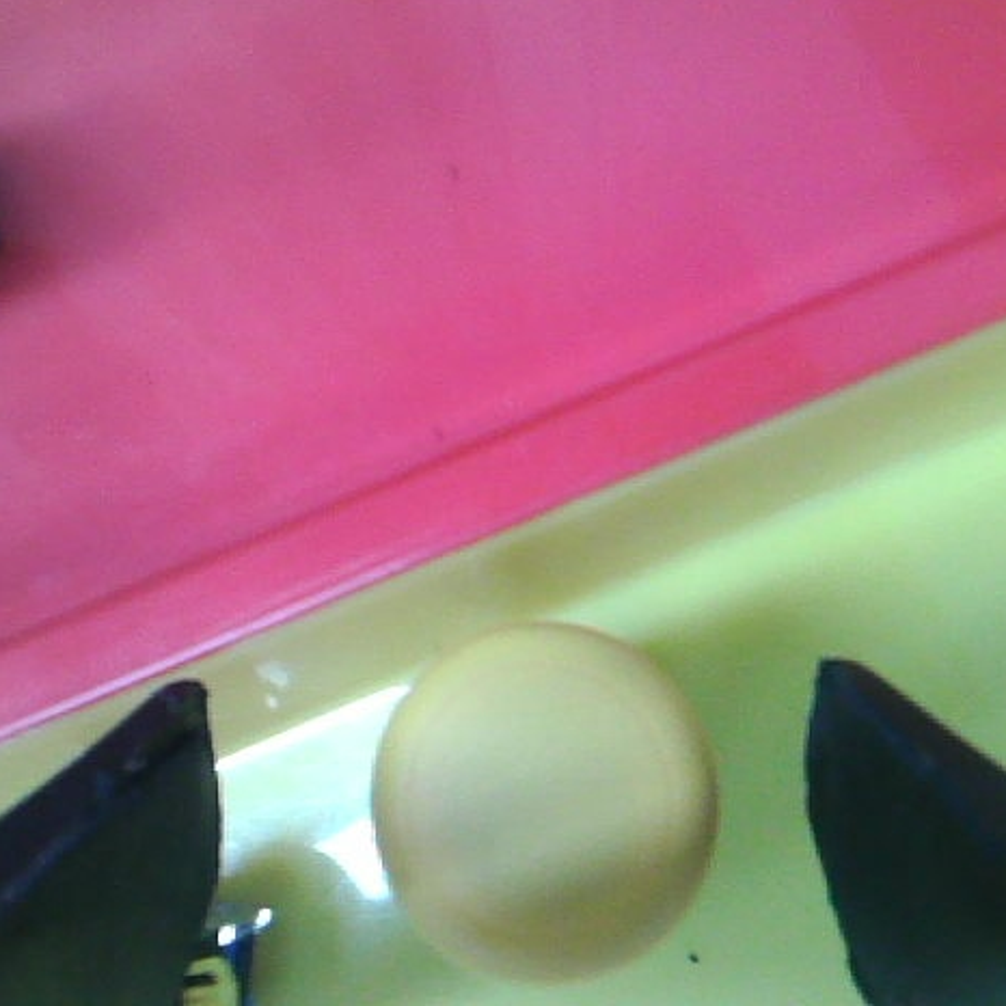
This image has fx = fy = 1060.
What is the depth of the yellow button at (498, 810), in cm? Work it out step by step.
Physical size ≈ 3.9 cm
Opposite edges: (376, 831), (715, 774)
Size in the image = √((715 − 376)² + (831 − 774)²) = 344 px
Depth = focal length × physical size ÷ size in the image = 1060 × 3.9 ÷ 344 = 12.0 cm
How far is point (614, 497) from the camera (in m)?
0.175
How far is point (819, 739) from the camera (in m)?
0.112
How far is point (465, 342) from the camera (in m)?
0.211
